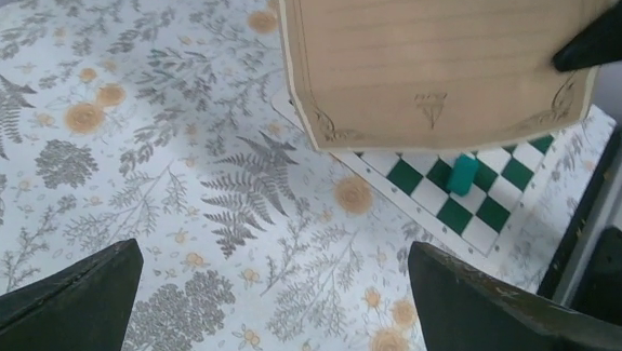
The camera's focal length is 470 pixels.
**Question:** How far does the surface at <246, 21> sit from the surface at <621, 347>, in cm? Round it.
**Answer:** 61 cm.

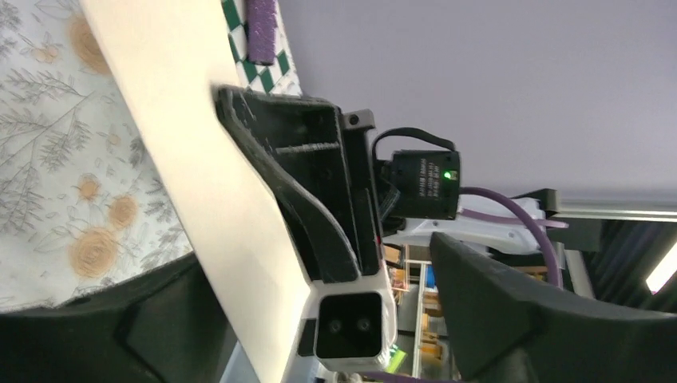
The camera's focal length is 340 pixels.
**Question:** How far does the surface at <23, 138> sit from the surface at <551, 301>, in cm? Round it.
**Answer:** 31 cm.

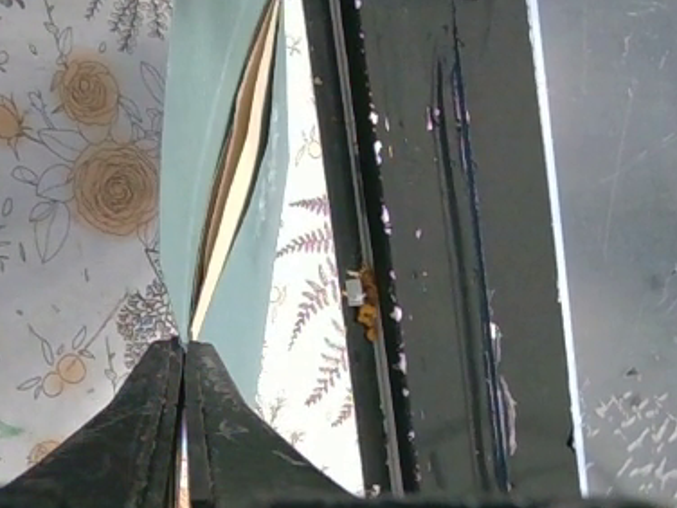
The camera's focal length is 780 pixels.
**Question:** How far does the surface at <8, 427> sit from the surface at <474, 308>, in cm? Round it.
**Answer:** 26 cm.

